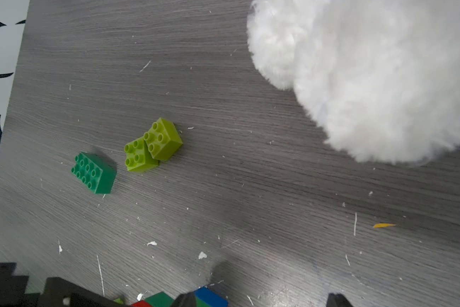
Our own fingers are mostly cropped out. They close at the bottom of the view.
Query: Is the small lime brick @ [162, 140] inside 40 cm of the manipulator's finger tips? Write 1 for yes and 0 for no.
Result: 1
